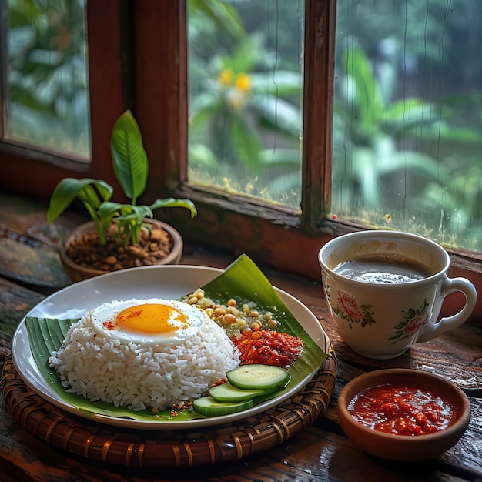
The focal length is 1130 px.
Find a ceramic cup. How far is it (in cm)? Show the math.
Pixel: (392, 296)
Edge pixels: (321, 272), (470, 312)
Apparent size = √((470 - 321)² + (312 - 272)²) = 154 px
Actual size ≈ 12.1 cm
Depth = focal length × actual size / apparent size = 1130 × 12.1 / 154 = 88.8 cm
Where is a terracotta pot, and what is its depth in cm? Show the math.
Pixel: (90, 272)
Edge pixels: (61, 259), (182, 242)
Apparent size = √((182 - 61)² + (259 - 242)²) = 122 px
Actual size ≈ 11.4 cm
Depth = focal length × actual size / apparent size = 1130 × 11.4 / 122 = 105.6 cm
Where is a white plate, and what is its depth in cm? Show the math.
Pixel: (141, 288)
Edge pixels: (16, 329), (323, 332)
Apparent size = √((323 - 16)² + (332 - 329)²) = 307 px
Actual size ≈ 26.7 cm
Depth = focal length × actual size / apparent size = 1130 × 26.7 / 307 = 98.3 cm
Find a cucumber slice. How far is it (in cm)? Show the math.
Pixel: (258, 377)
Edge pixels: (226, 376), (289, 378)
Apparent size = √((289 - 226)² + (378 - 376)²) = 63 px
Actual size ≈ 4.7 cm
Depth = focal length × actual size / apparent size = 1130 × 4.7 / 63 = 84.3 cm
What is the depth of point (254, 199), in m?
1.115
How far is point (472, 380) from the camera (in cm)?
88.8
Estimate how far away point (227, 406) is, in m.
0.810
